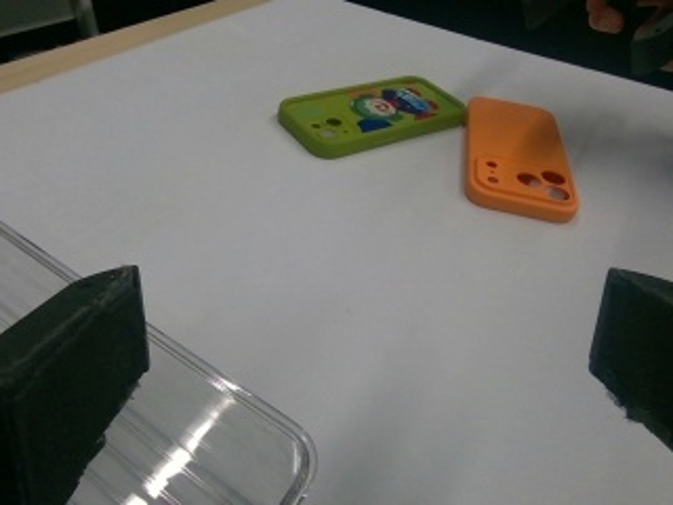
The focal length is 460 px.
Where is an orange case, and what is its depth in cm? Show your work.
Pixel: (518, 184)
Edge pixels: (468, 151), (569, 168)
Span in pixels = √((569 − 468)² + (168 − 151)²) = 102 px
True span ≈ 7.5 cm
Distance = focal length × true span ÷ span in pixels = 460 × 7.5 ÷ 102 = 33.8 cm
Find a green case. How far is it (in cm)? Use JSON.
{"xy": [356, 118], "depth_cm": 35.9}
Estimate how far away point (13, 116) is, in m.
0.332
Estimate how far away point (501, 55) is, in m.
0.512
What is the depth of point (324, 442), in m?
0.188
